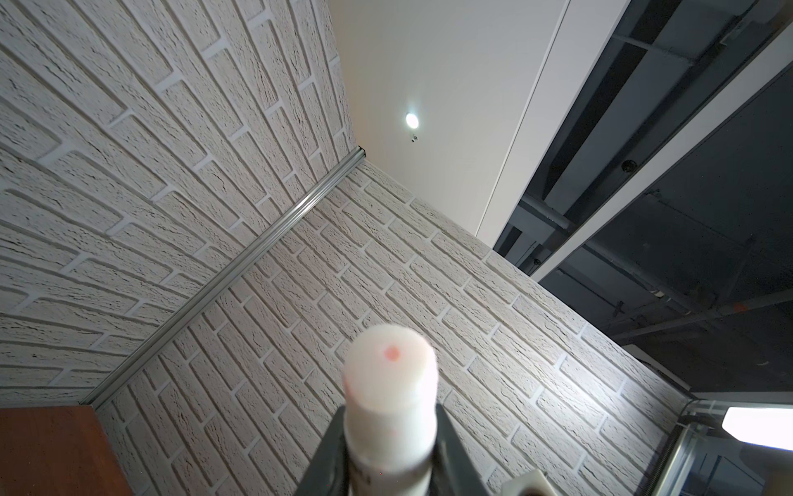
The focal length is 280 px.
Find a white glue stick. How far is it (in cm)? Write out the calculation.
Pixel: (389, 364)
Endpoints: (345, 410), (434, 410)
Size in pixels = 434 - 345 = 89 px
Physical size ≈ 2.2 cm
Depth = focal length * physical size / size in pixels = 280 * 2.2 / 89 = 6.9 cm
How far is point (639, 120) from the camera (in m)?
1.494
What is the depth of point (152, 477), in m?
0.608
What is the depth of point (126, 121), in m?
0.438
